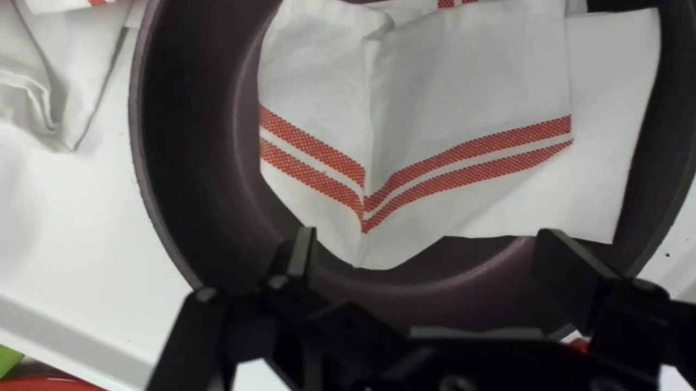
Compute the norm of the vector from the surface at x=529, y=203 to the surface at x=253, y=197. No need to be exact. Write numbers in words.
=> Eighteen centimetres
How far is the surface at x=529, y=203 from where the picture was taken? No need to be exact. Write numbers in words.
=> Twenty-six centimetres
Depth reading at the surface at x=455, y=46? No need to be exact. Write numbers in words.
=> Twenty-three centimetres
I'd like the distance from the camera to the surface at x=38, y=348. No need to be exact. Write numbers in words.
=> Thirty centimetres
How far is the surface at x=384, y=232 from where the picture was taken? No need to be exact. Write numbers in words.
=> Twenty-seven centimetres
